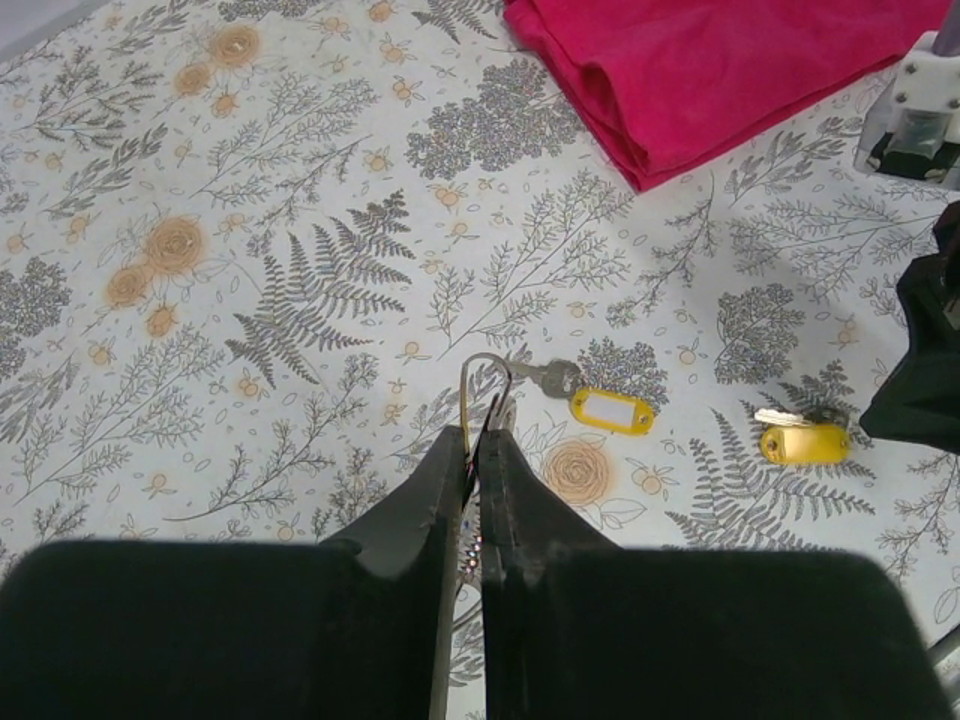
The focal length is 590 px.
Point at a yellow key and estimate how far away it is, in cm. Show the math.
Position in the image: (812, 443)
Edges: (761, 445), (849, 443)
Apparent size = √((849 − 761)² + (445 − 443)²) = 88 px
Real size ≈ 4.8 cm
Distance from the camera = focal length × real size / apparent size = 590 × 4.8 / 88 = 32.2 cm
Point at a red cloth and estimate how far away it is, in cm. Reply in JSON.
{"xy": [675, 81], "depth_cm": 37.4}
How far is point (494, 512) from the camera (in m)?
0.090
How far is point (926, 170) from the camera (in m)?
0.197
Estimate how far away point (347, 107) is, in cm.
42.3
